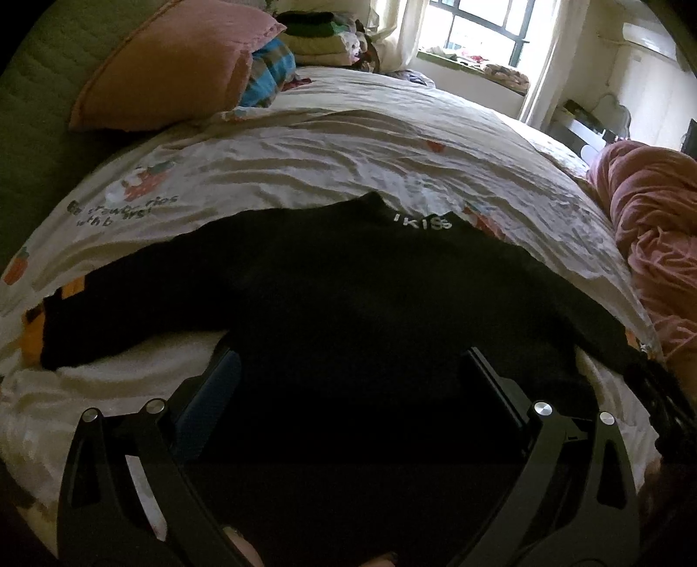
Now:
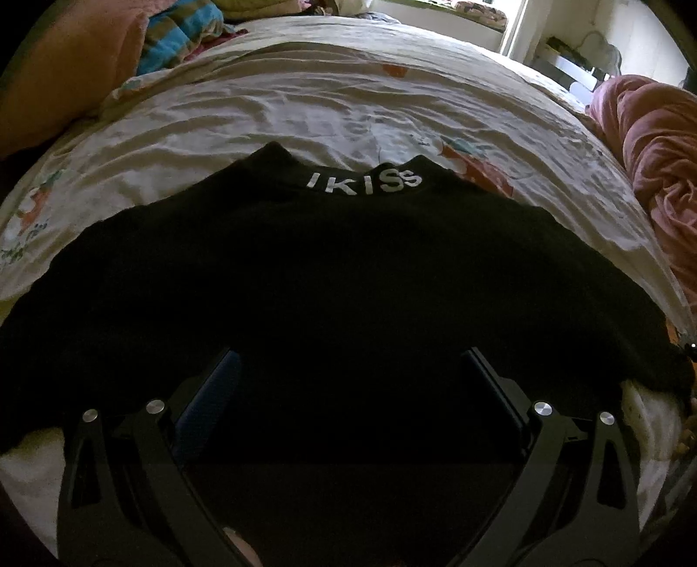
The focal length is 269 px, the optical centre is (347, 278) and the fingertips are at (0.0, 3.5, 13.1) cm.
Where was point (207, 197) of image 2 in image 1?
[338, 215]
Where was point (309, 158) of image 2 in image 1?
[390, 205]
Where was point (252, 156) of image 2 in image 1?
[362, 198]
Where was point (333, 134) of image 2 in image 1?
[400, 191]
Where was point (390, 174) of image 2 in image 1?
[436, 220]
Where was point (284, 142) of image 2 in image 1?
[373, 191]
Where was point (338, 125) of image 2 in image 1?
[402, 185]
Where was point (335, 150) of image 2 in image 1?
[402, 202]
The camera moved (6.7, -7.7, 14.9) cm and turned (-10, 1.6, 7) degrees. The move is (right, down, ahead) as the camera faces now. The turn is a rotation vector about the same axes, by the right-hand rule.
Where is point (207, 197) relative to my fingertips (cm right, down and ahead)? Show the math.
In image 1: (338, 215)
Lens distortion: too large to triangulate
Depth: about 17.0 cm
Right of the camera: about -10.2 cm
Down from the camera: about -5.9 cm
Offset = (right, down, depth) - fingertips = (-10.2, -5.9, 17.0) - (0.0, 3.5, 13.1) = (-10.2, -9.4, 3.9) cm
Would the fingertips close on that exact spot? no
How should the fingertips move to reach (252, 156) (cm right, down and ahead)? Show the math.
In image 1: (362, 198)
Lens distortion: too large to triangulate
Depth: about 18.2 cm
Right of the camera: about -7.3 cm
Down from the camera: about -9.3 cm
Offset = (right, down, depth) - fingertips = (-7.3, -9.3, 18.2) - (0.0, 3.5, 13.1) = (-7.3, -12.8, 5.1) cm
Would the fingertips close on that exact spot? no
